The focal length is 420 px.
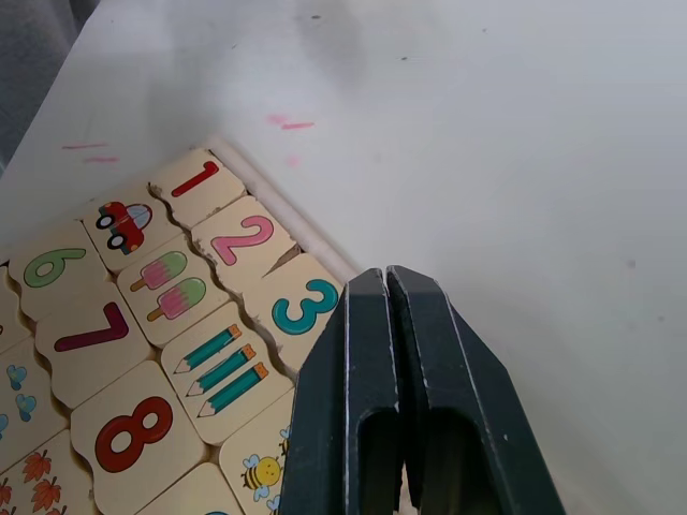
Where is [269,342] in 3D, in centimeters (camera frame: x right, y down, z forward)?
(-2.1, 2.5, 12.3)

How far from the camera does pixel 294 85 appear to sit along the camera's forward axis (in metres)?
0.201

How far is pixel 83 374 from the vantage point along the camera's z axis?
123 millimetres

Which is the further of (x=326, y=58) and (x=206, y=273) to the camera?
(x=326, y=58)

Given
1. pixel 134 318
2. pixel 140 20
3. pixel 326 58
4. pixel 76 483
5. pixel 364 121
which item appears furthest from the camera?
pixel 140 20

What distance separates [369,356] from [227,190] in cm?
11.3

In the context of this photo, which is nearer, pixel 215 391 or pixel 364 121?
pixel 215 391

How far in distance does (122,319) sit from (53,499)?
50 mm

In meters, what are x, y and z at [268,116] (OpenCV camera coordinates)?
(-0.033, -0.063, 0.190)

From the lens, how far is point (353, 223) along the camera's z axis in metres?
0.150

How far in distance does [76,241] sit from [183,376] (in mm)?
73

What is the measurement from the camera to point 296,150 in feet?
0.575

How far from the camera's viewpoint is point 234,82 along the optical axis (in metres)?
0.208

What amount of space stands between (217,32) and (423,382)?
24.3 centimetres

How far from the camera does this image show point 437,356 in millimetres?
65

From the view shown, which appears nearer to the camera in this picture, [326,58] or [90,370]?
[90,370]

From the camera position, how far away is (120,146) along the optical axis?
0.191 meters

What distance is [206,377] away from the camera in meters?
0.119

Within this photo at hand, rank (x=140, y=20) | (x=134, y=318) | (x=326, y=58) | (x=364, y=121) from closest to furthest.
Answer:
(x=134, y=318) → (x=364, y=121) → (x=326, y=58) → (x=140, y=20)

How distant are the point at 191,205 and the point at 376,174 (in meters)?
0.070

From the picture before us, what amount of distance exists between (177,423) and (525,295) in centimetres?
10.6

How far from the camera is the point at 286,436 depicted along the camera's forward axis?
0.353ft

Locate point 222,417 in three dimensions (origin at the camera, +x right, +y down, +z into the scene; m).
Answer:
(-0.032, 0.043, 0.112)
